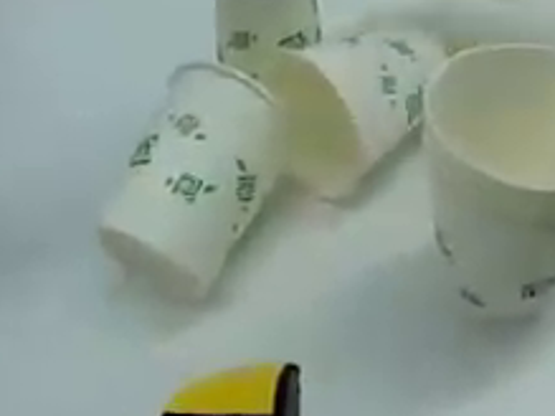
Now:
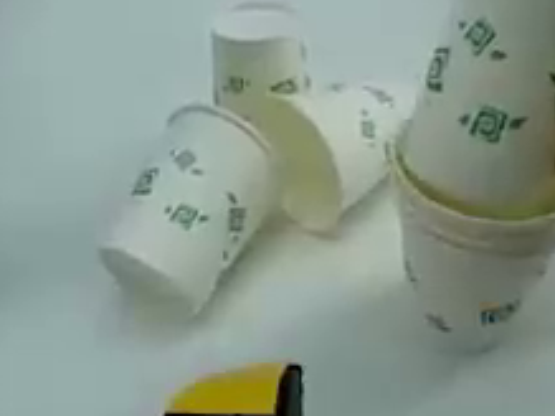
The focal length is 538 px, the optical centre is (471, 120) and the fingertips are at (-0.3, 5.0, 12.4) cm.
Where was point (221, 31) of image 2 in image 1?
out of view
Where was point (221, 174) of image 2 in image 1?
[226, 138]
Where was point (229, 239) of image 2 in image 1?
[238, 211]
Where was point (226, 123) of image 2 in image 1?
[231, 81]
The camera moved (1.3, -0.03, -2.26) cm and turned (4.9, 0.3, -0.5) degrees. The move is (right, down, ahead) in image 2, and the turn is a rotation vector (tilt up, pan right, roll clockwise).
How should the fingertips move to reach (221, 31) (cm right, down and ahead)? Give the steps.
Match in image 1: out of view, so can't triangulate
Depth by eye ≈ 27.5 cm
Right of the camera ≈ -13.9 cm
Down from the camera ≈ -4.9 cm
From the fingertips = (right, down, depth) - fingertips = (-13.9, -4.9, 27.5) - (-0.3, 5.0, 12.4) = (-13.6, -9.9, 15.1) cm
Between the fingers? no
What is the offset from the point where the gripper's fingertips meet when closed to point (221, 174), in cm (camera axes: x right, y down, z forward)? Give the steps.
Match in image 1: (226, 138)
Lens distortion: too large to triangulate
Depth by eye ≈ 22.2 cm
Right of the camera ≈ -11.2 cm
Down from the camera ≈ 2.4 cm
From the fingertips = (right, down, depth) - fingertips = (-11.2, 2.4, 22.2) - (-0.3, 5.0, 12.4) = (-10.9, -2.6, 9.8) cm
Between the fingers? no
